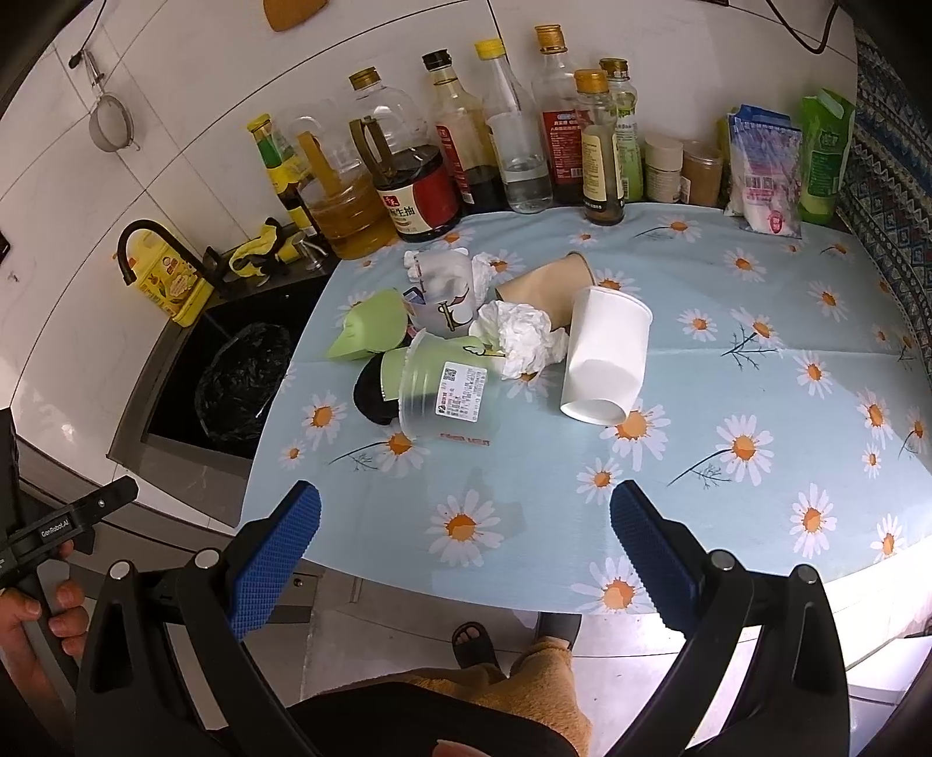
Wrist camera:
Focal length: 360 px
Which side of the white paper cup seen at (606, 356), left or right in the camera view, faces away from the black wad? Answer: Right
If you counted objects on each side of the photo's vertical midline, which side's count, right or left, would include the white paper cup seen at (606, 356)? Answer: Right
